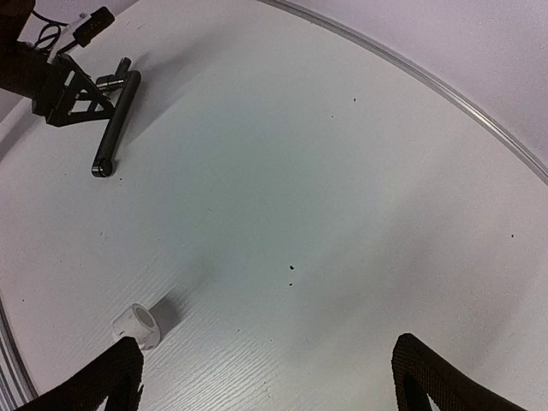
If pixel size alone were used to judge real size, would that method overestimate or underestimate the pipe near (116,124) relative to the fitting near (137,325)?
Underestimate.
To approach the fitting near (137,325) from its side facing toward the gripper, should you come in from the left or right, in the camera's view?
Right.
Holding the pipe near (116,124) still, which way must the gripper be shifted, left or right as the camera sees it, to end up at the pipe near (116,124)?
Left.
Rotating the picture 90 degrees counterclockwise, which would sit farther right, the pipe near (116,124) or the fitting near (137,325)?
The fitting.
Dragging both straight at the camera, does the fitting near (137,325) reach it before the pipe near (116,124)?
Yes.
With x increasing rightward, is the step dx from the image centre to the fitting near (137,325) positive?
No.
